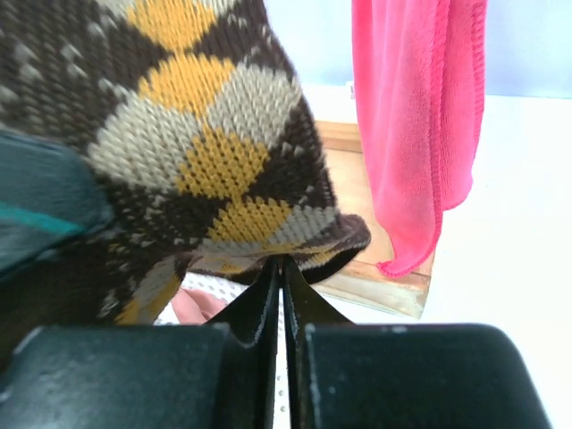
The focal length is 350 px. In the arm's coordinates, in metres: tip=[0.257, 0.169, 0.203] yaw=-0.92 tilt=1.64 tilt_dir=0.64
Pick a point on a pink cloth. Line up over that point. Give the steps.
Pink cloth: at (417, 48)
Spot straight below the gripper: (318, 402)
Gap right in the picture: about 0.075 m
Gap up in the picture: about 0.081 m
Picture right, in the arm's axes = (cos(yaw), sin(yaw)) = (cos(-0.92), sin(-0.92)) = (0.606, -0.796)
Picture up, in the arm's axes = (-sin(yaw), cos(yaw)) = (0.796, 0.606)
Move = gap right * picture right + gap up * picture up = 0.075 * (0.606, -0.796) + 0.081 * (0.796, 0.606) = (0.110, -0.011) m
Target = tip + move = (0.257, 0.169) + (0.110, -0.011) = (0.367, 0.158) m
Length of the move = sqrt(0.110^2 + (-0.011)^2) = 0.111 m
Lined up already (within 0.02 m)? 0.111 >= 0.02, so no
